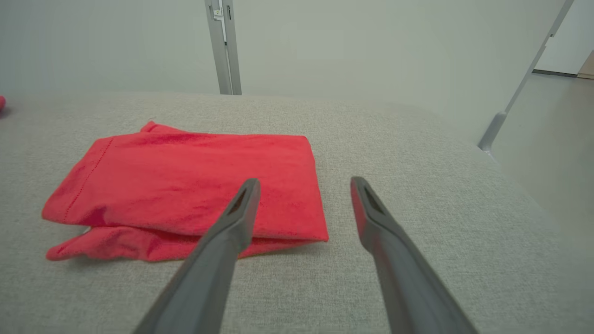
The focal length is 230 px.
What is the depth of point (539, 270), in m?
0.192
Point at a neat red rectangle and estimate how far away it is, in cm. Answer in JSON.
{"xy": [185, 185], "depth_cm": 19.9}
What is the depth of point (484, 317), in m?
0.163
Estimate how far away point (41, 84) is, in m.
0.765
